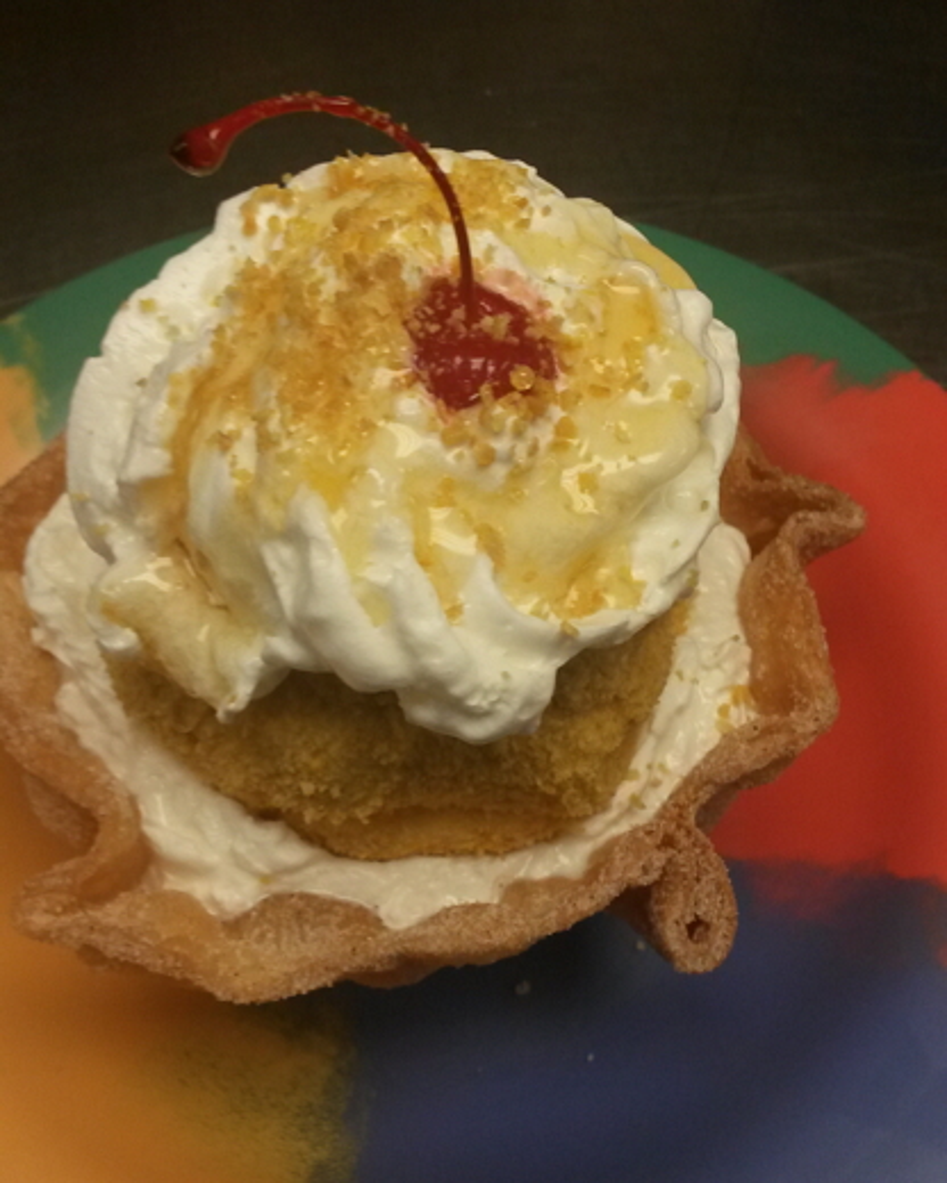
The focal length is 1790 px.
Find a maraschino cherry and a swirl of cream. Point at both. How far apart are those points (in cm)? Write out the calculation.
Maraschino cherry: at (449, 310), depth ~ 23.9 cm
Swirl of cream: at (369, 472), depth ~ 23.1 cm
Gap in the image plane ~ 2.4 cm
Depth gap = 23.9 - 23.1 = 0.8 cm
Total distance = sqrt(gap in the image plane**2 + depth gap**2) = sqrt(2.4**2 + 0.8**2) = 2.5 cm
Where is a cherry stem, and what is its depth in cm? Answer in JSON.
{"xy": [228, 128], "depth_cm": 22.0}
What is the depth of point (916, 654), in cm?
31.9
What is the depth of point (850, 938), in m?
0.295
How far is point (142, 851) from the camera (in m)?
0.274
